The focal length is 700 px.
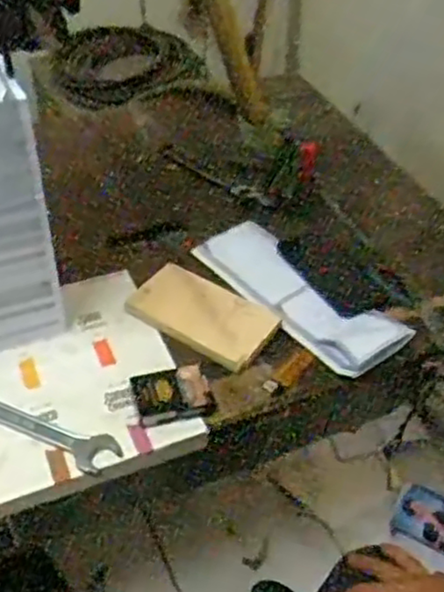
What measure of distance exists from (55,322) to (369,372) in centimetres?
38.8

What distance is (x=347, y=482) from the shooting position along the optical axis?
1249 millimetres

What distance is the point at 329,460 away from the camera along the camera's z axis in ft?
4.142

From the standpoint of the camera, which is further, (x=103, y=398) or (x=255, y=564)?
(x=255, y=564)

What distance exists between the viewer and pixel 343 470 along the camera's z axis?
4.128 feet

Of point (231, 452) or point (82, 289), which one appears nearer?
point (231, 452)

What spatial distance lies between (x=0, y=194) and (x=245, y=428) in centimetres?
37.4

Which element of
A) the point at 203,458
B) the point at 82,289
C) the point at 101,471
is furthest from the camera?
the point at 82,289

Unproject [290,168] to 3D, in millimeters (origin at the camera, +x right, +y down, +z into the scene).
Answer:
(98, -183, 1020)

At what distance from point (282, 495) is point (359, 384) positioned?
461 mm

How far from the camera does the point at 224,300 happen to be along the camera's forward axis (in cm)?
88.4

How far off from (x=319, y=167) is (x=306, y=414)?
37.3 cm

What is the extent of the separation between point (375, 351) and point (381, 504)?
0.509 meters

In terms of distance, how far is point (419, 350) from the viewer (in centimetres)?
87.2

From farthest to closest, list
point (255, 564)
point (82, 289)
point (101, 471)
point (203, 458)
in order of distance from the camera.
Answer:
1. point (255, 564)
2. point (82, 289)
3. point (203, 458)
4. point (101, 471)

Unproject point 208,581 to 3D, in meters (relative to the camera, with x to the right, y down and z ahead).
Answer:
(-0.023, 0.478, 1.142)

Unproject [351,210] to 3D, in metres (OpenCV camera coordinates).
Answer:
(0.187, -0.124, 1.024)

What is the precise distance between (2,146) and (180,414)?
0.337m

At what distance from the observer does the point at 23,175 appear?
2.281 ft

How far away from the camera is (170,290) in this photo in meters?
0.898

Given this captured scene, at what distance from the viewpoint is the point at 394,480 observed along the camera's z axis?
1253 millimetres

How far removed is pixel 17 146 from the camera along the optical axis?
664 mm

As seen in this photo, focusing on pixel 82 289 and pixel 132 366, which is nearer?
pixel 132 366
